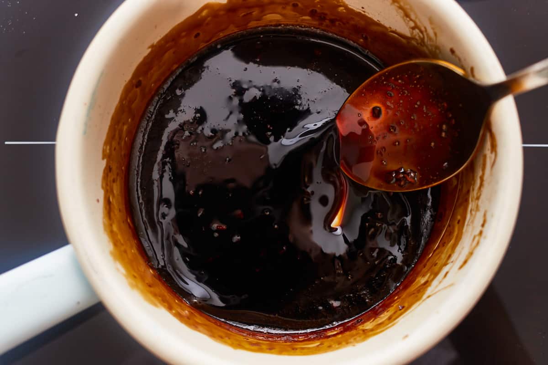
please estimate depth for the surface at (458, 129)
around 194 mm
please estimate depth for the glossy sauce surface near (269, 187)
around 219 mm
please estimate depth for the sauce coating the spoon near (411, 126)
around 203 mm
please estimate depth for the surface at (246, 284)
around 217 mm
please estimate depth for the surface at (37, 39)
around 236 mm
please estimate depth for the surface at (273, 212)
around 218 mm
